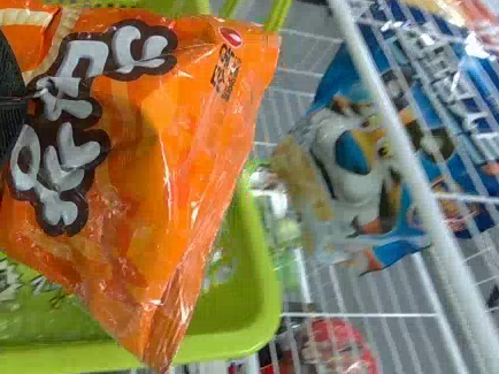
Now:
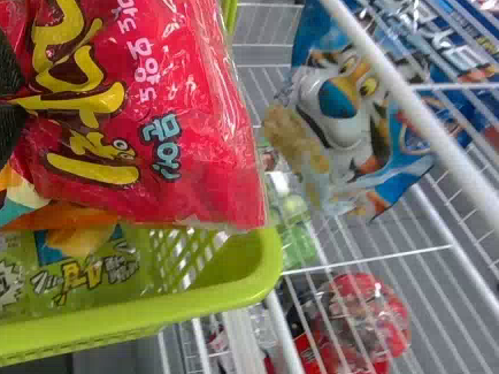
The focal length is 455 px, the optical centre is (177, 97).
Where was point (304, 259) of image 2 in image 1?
[286, 287]
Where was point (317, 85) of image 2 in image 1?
[336, 134]
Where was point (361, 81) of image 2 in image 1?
[382, 141]
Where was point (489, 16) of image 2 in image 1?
out of view
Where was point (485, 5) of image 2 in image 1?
out of view
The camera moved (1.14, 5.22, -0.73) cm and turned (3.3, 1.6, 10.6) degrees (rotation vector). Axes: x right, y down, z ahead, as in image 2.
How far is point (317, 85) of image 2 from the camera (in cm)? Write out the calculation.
Same point in image 1: (336, 134)
Lens distortion: small
Without the rotation = (336, 134) rotated by (-3.3, -1.6, -10.6) degrees = (329, 131)
Shift in y = 131 − 85 = 46 px
Pixels from centre = 131 − 97 = 34 px
Depth = (focal length × move down − pixels from centre × move ahead) ÷ shift = (455 × 5.22 − 34 × (-0.73)) ÷ 46 = (2375.1 − (-24.82)) ÷ 46 = 2399.92 ÷ 46 = 52.2 cm
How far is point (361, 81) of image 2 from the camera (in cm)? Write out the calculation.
Same point in image 1: (382, 141)
Lens distortion: small
Without the rotation = (382, 141) rotated by (-3.3, -1.6, -10.6) degrees = (375, 130)
Shift in y = 130 − 81 = 49 px
Pixels from centre = 130 − 97 = 33 px
Depth = (focal length × move down − pixels from centre × move ahead) ÷ shift = (455 × 5.22 − 33 × (-0.73)) ÷ 49 = (2375.1 − (-24.09)) ÷ 49 = 2399.19 ÷ 49 = 49.0 cm
